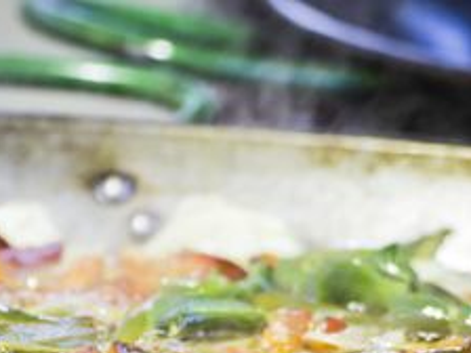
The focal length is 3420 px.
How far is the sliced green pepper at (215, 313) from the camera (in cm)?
108.5
